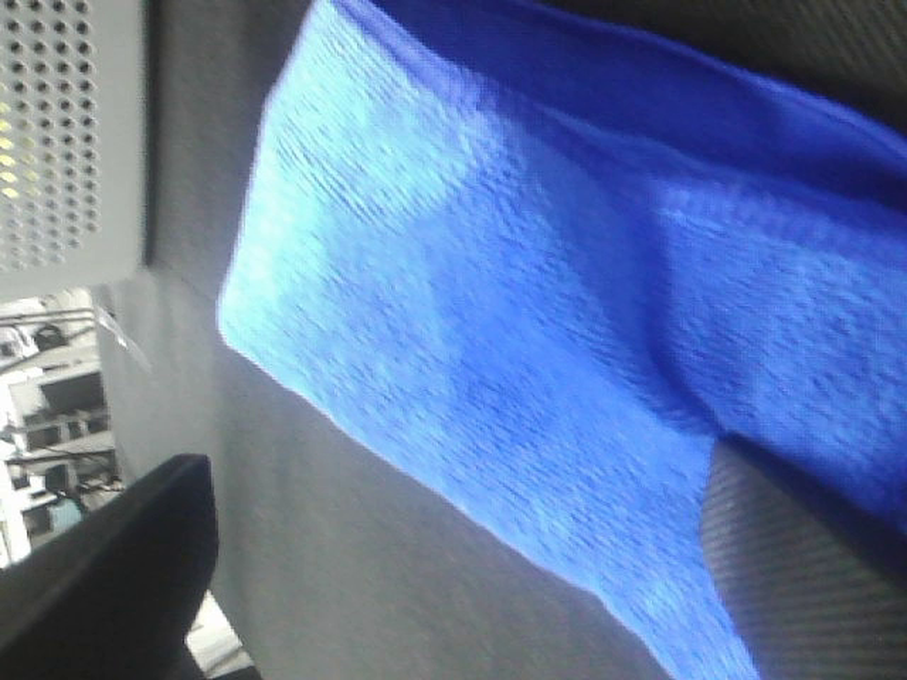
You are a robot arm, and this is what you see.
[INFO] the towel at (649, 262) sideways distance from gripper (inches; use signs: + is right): 1.4
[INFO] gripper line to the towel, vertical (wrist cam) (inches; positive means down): -1.4
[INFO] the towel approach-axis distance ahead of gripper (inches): 0.9
